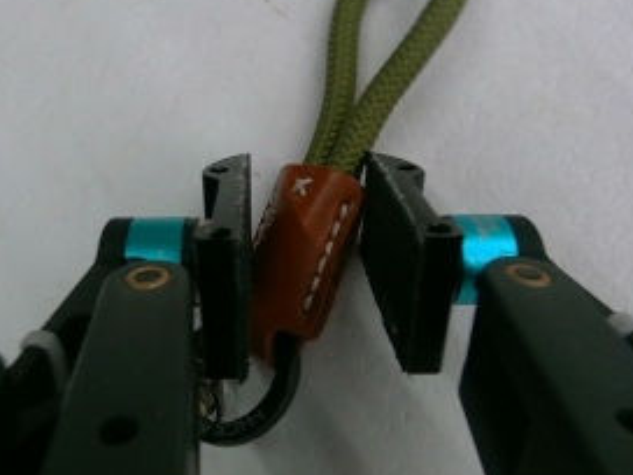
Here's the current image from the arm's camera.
So how far away from us is the point at x=236, y=105 in this picture? Use cm. Leave out the unit.
12.4
What depth does the camera see the point at x=173, y=210 at? Use cm. Leave out the unit.
11.9
depth of the point at x=278, y=310
Use cm. Leave out the unit.
9.7
What's the depth to the point at x=47, y=84? Use cm. Leave out the unit.
12.9
Give the depth of the point at x=499, y=87 relative to the camera. Use cm. Leave out the unit.
11.6
Distance of the point at x=68, y=152 from the lens? Use cm. Leave out the unit.
12.4
Let me know the depth of the point at x=59, y=75. Use cm. Leave out the unit.
12.9
